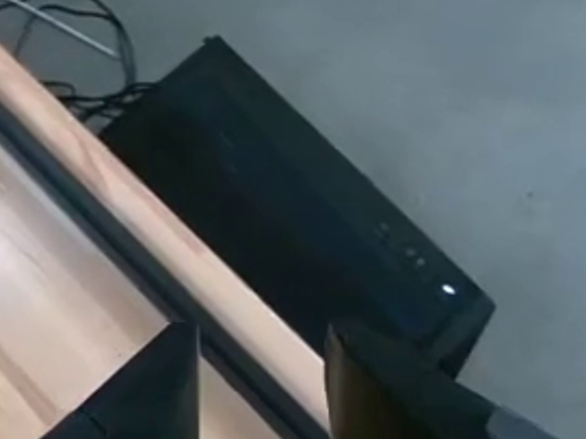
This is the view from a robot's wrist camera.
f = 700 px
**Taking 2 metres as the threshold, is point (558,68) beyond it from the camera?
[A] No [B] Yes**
A

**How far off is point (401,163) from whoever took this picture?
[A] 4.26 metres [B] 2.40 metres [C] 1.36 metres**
C

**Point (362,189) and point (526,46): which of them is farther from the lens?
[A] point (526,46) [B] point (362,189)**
A

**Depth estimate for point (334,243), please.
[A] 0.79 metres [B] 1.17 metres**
A

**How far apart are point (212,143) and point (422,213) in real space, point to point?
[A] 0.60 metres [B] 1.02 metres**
A

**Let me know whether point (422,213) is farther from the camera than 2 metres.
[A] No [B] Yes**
A

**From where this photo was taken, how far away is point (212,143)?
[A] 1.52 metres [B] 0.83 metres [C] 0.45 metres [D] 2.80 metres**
B

